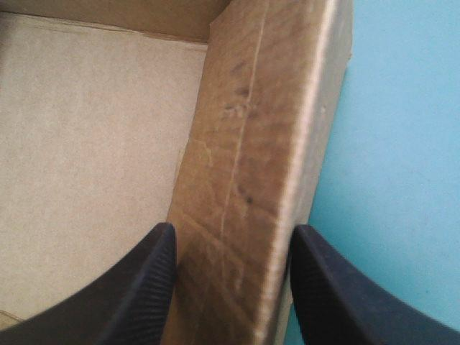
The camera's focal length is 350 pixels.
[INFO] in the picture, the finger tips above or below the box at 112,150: below
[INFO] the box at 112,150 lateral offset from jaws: 2.7 inches left
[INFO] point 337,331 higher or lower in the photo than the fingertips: lower
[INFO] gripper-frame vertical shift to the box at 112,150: 0.2 inches up
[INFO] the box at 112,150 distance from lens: 7.9 inches
